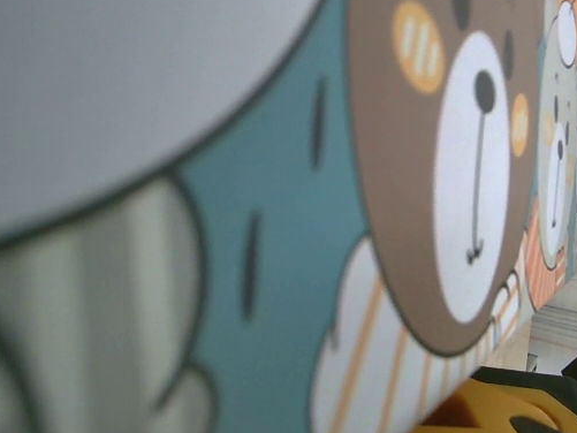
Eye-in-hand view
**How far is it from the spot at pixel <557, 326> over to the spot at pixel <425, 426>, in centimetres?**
60.6 centimetres.

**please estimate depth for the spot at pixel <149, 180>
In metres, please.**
0.036 metres.

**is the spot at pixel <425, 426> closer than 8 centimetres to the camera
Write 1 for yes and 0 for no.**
1

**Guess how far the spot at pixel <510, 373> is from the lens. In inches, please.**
5.0 inches.

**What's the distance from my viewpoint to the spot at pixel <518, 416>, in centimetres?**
6.2 centimetres.

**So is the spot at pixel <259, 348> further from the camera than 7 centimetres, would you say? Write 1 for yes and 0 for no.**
0

